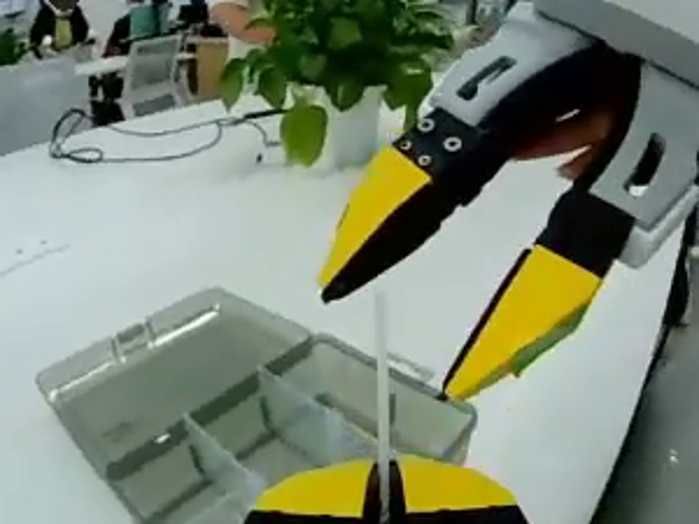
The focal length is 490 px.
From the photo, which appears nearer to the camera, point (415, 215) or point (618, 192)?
point (618, 192)

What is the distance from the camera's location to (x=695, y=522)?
6.68 inches

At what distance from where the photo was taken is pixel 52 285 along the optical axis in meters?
0.43

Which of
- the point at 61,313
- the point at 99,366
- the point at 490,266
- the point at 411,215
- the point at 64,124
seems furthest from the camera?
the point at 64,124

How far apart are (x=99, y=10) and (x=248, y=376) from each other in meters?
5.31

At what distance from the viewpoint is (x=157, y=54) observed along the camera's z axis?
2.68 meters

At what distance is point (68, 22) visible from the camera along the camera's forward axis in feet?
10.53

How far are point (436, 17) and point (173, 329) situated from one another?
1.920ft

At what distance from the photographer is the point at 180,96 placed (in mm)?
3077

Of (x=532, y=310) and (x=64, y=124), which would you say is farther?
(x=64, y=124)

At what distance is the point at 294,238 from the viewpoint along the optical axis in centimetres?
53.0

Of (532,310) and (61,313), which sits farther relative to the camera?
(61,313)

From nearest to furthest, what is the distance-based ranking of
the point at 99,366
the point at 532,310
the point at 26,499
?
the point at 532,310 < the point at 26,499 < the point at 99,366

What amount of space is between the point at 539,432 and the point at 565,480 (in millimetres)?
42

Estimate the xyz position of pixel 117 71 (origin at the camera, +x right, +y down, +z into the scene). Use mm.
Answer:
(-1528, -1219, 2773)

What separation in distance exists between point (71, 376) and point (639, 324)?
454mm

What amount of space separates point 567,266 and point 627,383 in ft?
0.87

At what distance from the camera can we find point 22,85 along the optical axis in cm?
93.8

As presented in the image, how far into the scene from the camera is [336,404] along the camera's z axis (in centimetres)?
31.1

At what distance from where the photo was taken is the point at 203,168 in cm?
75.4

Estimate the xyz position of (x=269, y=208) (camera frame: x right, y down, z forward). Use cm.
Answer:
(-10.1, -6.6, 60.6)

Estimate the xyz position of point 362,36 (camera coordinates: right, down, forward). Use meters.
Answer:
(0.015, -0.309, 0.623)

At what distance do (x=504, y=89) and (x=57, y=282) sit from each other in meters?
0.46
